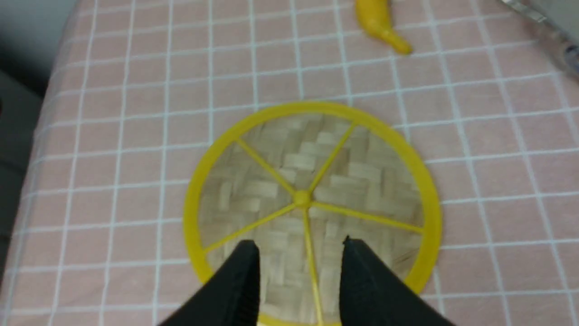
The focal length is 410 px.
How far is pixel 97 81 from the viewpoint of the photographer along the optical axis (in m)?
0.442

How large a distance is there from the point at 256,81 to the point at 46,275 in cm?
26.7

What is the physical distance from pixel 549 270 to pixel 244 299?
0.316 m

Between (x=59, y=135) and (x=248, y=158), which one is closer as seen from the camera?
(x=248, y=158)

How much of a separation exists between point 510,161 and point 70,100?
0.436 meters

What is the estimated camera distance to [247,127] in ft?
1.244

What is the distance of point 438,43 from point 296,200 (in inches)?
8.85

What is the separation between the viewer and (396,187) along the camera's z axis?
0.335 meters

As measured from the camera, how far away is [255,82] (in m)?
0.417

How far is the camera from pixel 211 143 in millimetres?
397

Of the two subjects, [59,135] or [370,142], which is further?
[59,135]

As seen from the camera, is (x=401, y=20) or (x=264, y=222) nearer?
(x=264, y=222)

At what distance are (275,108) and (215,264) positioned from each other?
0.151 meters

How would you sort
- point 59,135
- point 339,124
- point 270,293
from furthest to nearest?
point 59,135, point 339,124, point 270,293

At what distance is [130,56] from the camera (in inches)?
17.69

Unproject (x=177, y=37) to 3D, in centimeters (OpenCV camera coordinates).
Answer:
(-12.6, -14.4, 45.2)

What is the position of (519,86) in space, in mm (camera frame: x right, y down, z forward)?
(210, -75, 379)

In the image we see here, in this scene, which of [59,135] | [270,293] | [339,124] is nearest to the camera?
[270,293]

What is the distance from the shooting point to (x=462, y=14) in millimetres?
418

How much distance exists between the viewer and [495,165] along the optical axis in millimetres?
353

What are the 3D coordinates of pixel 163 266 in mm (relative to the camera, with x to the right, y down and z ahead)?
(-112, 87, 360)

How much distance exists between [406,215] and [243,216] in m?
0.132

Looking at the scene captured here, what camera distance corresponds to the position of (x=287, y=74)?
16.38 inches
